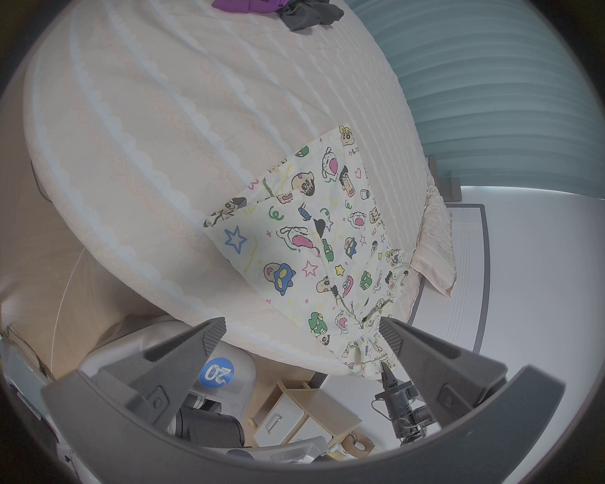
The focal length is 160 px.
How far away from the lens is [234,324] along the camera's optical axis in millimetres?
190

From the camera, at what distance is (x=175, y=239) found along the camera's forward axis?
0.141 meters

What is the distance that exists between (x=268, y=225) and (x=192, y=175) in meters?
0.103

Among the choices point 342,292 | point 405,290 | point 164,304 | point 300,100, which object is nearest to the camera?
point 164,304

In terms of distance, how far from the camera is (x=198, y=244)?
0.510 feet

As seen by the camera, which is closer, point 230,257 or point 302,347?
point 230,257

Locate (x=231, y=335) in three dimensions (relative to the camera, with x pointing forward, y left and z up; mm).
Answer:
(194, 96, -128)

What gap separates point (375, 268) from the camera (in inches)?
16.08

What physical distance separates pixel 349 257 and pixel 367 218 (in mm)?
114

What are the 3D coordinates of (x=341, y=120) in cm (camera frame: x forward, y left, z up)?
(29.4, -8.6, 26.2)

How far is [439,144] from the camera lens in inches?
41.11

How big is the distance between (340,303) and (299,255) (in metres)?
0.163

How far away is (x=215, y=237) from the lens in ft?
0.490

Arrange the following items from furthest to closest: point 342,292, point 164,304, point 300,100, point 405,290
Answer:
point 405,290, point 342,292, point 300,100, point 164,304

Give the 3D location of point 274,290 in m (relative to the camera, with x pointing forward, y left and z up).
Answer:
(0.211, 0.036, -0.065)

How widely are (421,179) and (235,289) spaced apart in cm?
110.6

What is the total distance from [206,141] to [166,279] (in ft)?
0.513

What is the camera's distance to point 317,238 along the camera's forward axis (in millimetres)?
249

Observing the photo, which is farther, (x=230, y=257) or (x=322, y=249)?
(x=322, y=249)

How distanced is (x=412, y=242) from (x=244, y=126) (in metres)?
0.777

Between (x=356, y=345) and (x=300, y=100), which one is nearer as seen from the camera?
(x=300, y=100)

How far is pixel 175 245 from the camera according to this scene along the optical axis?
0.462 ft

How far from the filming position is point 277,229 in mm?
206
